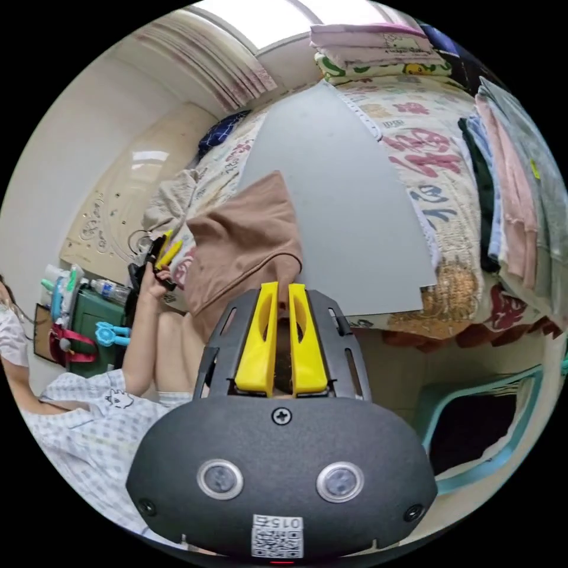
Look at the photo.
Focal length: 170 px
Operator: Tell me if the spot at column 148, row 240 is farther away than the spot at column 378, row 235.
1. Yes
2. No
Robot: 1.
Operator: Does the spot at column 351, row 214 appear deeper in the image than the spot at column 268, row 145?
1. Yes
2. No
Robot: 2.
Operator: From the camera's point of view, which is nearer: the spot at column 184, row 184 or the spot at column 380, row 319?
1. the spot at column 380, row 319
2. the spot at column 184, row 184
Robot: 1.
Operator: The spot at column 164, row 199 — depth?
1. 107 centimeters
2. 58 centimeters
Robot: 1.
